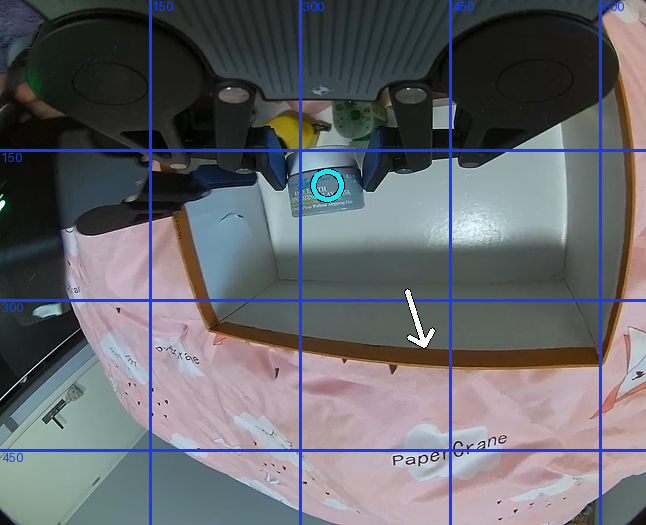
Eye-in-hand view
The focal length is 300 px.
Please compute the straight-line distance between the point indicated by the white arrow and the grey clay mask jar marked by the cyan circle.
About 11.2 centimeters.
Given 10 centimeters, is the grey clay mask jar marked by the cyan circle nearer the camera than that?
No.
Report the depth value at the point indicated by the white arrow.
About 17.3 centimeters.
